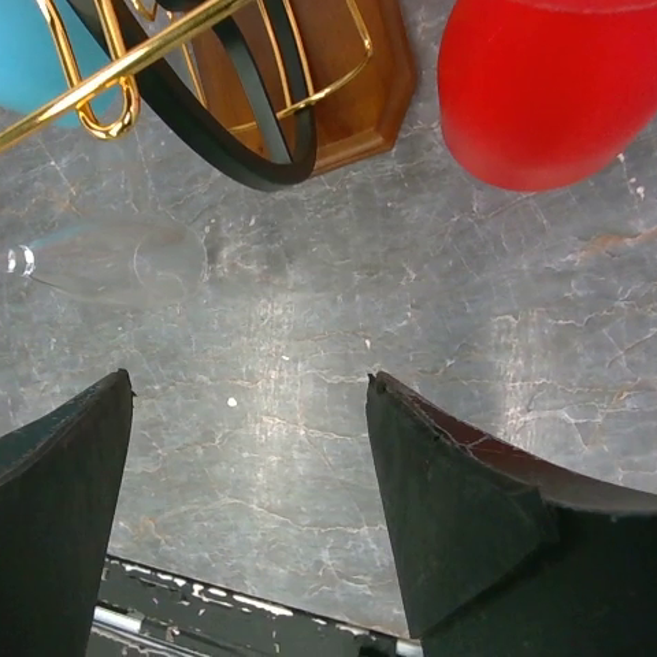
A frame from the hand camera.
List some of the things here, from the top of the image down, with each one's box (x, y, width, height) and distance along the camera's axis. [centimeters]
1. black ring: [70, 0, 246, 190], 15.5 cm
2. brown wooden block: [193, 0, 223, 174], 33.1 cm

